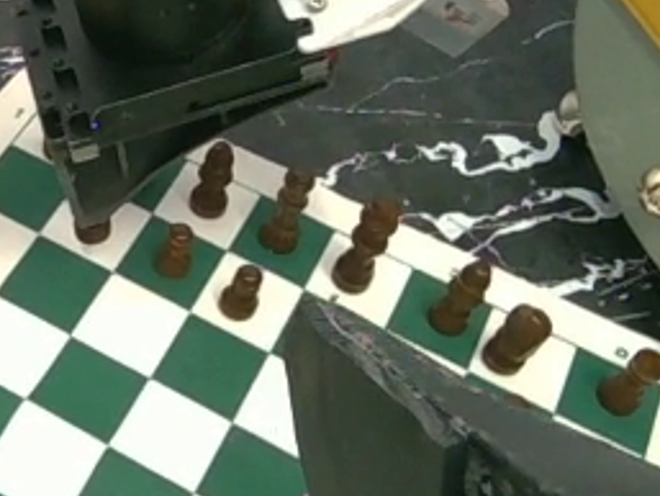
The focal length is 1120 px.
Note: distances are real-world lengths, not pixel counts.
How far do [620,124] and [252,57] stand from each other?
0.224 m

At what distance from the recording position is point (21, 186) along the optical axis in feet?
1.596

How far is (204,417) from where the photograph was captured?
0.448 metres

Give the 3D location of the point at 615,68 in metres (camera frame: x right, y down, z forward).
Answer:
(0.117, -0.078, 0.523)

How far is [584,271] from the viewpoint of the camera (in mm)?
545

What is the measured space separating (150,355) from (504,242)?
17.7cm

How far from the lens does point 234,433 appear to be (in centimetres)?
44.8

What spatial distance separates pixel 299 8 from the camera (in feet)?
1.208

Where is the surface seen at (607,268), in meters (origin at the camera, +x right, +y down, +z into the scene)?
(0.118, 0.008, 0.550)

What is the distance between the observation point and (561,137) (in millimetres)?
591

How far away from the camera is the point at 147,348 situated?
458 millimetres

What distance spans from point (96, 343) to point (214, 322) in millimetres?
51

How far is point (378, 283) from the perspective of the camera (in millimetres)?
510

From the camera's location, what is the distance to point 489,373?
1.635 feet

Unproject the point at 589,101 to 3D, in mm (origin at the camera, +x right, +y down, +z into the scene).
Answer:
(111, -67, 544)

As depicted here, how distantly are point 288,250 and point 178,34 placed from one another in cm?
17.5
